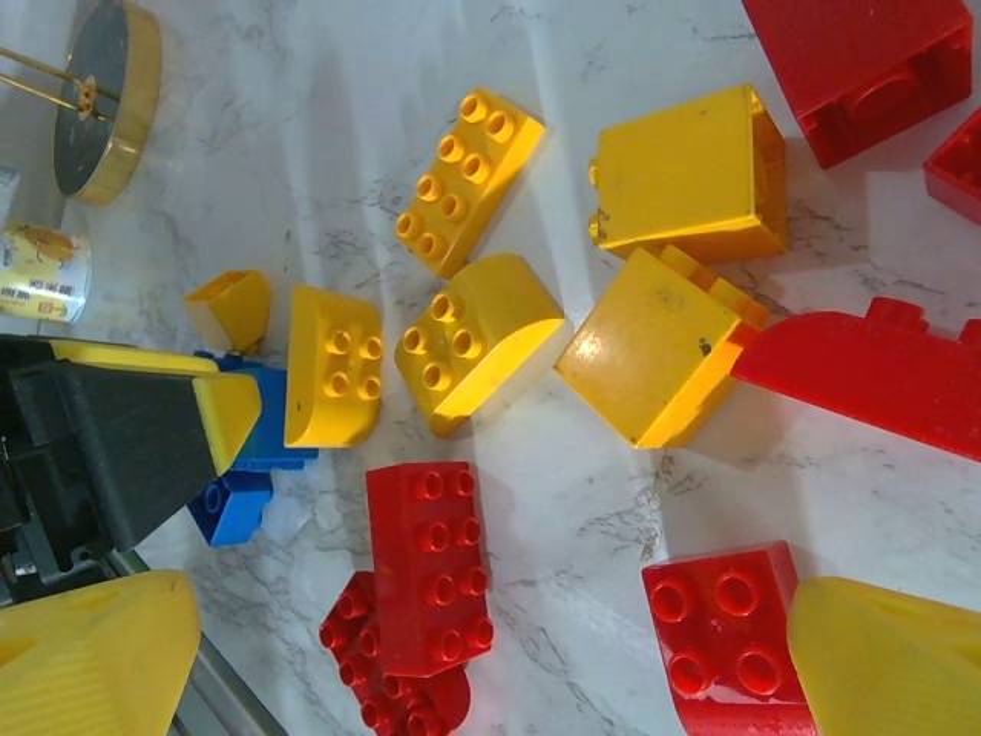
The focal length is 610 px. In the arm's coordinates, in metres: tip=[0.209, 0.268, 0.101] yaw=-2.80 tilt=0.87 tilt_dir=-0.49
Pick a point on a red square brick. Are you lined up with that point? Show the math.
Red square brick: at (721, 629)
Going straight down, the gripper lands at: (673, 558)
Error right in the picture ~ 0.012 m
Error up in the picture ~ -0.015 m
Picture right, in the arm's axes = (cos(yaw), sin(yaw)) = (cos(-2.80), sin(-2.80)) = (-0.942, -0.335)
Picture up, in the arm's axes = (-sin(yaw), cos(yaw)) = (0.335, -0.942)
Move = error right * picture right + error up * picture up = 0.012 * (-0.942, -0.335) + (-0.015) * (0.335, -0.942) = (-0.016, 0.010) m
New position = tip + move = (0.209, 0.268) + (-0.016, 0.010) = (0.193, 0.278) m
Distance to move = sqrt((-0.016)**2 + 0.010**2) = 0.019 m
Lined up (within 0.02 m)? 0.019 < 0.02, so yes
